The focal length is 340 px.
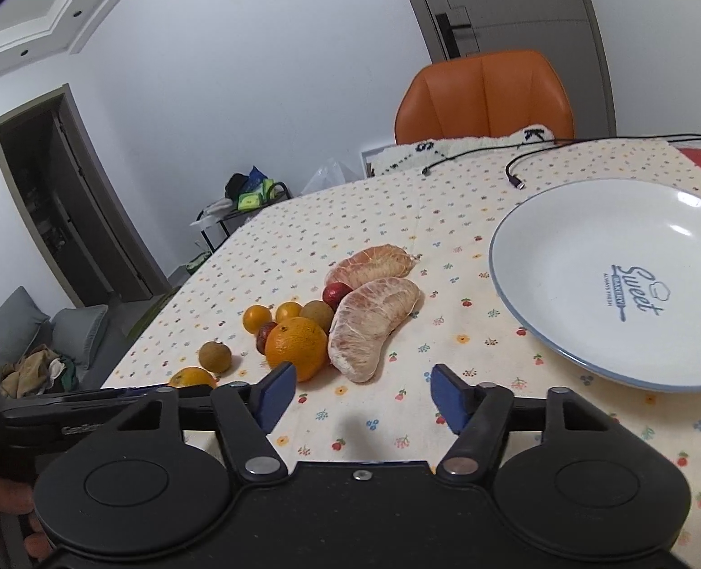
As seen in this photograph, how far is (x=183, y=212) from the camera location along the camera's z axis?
7.593 feet

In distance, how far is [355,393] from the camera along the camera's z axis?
19.5 centimetres

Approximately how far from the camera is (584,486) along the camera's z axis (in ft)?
0.135

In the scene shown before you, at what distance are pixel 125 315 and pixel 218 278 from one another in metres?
2.925

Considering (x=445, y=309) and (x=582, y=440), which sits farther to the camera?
(x=445, y=309)

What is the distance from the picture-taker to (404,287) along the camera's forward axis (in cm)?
24.1

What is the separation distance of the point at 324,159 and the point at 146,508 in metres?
1.914

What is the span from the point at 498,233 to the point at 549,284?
0.048 metres

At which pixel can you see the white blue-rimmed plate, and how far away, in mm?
(578, 243), 210 mm

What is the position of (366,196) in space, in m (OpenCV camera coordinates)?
(0.022, -0.125, 0.468)

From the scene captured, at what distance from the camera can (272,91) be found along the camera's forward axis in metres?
1.618

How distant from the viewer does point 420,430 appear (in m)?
0.159

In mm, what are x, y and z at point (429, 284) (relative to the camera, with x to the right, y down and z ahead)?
(60, 0, 254)

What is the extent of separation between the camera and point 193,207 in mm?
2255

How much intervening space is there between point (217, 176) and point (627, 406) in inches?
91.34

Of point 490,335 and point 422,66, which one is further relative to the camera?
point 422,66

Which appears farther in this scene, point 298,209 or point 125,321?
point 125,321

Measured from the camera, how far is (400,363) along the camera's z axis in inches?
7.94
